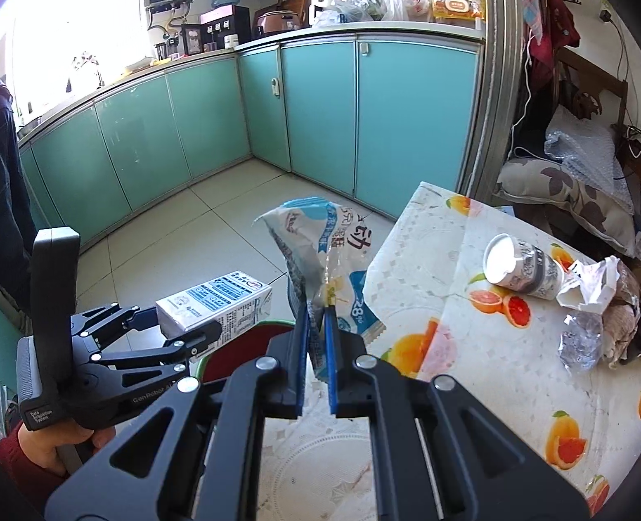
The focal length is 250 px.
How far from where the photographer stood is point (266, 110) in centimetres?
113.1

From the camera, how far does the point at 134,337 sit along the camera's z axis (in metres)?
0.663

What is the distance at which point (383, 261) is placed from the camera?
0.247 metres

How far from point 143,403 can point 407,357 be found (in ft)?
0.595

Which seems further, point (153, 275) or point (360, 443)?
point (153, 275)

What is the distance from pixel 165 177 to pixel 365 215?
1.099m

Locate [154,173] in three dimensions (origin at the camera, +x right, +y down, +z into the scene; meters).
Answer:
(-0.907, -0.468, 1.115)

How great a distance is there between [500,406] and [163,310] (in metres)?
0.285

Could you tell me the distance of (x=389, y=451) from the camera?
43 millimetres

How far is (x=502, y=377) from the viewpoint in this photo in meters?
0.153

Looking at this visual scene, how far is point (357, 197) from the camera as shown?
106.9cm

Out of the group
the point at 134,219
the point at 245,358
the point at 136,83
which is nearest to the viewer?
the point at 245,358

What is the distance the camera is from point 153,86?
83.3 centimetres

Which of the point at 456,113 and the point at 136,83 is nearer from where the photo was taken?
the point at 456,113

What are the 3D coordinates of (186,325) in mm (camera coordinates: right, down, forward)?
(-101, 51, 170)

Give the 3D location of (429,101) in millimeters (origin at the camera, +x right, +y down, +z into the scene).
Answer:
(325, -466, 594)

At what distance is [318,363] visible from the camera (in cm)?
11.6

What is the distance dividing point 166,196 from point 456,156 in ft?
4.715

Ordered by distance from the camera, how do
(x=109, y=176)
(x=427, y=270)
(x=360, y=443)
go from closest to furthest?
1. (x=360, y=443)
2. (x=427, y=270)
3. (x=109, y=176)

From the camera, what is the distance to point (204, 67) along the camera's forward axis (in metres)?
0.957

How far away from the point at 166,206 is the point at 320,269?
1.416 m

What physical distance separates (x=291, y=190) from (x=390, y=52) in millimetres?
804

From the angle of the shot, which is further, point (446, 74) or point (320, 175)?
point (320, 175)
